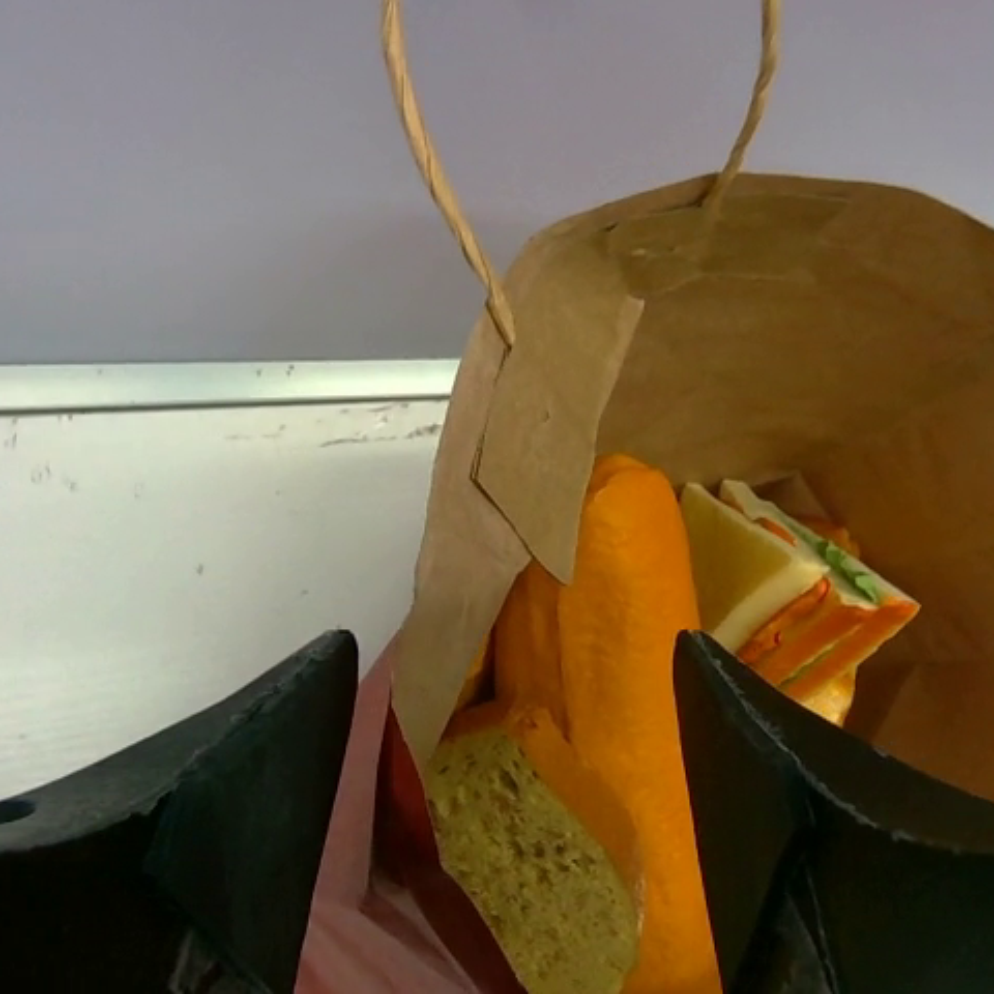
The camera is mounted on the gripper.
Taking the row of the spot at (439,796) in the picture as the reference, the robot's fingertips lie above it.
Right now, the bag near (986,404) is 206 millimetres from the gripper tips.
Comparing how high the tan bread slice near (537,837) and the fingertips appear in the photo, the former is lower.
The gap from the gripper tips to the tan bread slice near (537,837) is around 83 millimetres.
